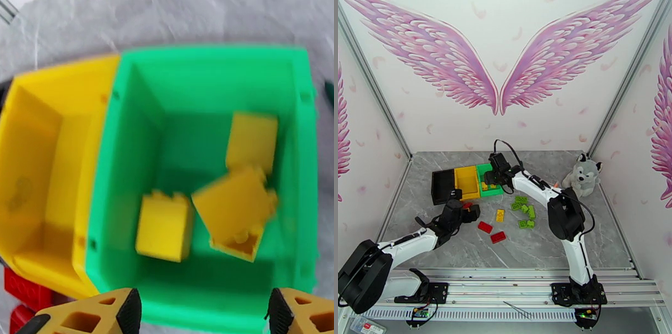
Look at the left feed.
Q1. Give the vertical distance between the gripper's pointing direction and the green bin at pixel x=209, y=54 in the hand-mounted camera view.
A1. A correction of 7.7 centimetres up.

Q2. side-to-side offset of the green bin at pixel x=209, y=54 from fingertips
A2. 0.2 centimetres to the right, more or less.

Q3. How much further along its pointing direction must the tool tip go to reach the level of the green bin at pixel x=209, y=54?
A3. Looks like 10.8 centimetres.

